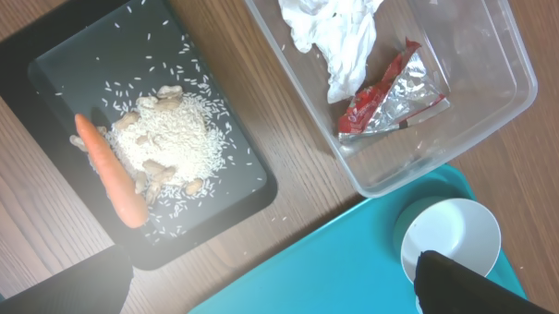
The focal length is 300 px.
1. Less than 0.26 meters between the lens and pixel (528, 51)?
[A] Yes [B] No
[B] No
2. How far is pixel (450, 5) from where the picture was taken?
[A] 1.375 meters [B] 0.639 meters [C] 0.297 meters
[C] 0.297 meters
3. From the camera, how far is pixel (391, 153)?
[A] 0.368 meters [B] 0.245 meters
[A] 0.368 meters
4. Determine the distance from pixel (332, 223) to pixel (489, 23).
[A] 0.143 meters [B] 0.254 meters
[B] 0.254 meters
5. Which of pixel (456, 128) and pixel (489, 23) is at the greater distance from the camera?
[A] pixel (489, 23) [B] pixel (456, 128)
[B] pixel (456, 128)
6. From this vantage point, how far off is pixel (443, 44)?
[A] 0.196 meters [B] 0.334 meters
[B] 0.334 meters
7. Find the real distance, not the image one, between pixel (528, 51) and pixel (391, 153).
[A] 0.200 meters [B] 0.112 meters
[A] 0.200 meters
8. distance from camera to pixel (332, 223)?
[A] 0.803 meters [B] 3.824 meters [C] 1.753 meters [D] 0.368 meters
[D] 0.368 meters
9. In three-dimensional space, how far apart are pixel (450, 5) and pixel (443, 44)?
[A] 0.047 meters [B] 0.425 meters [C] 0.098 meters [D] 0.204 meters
[A] 0.047 meters
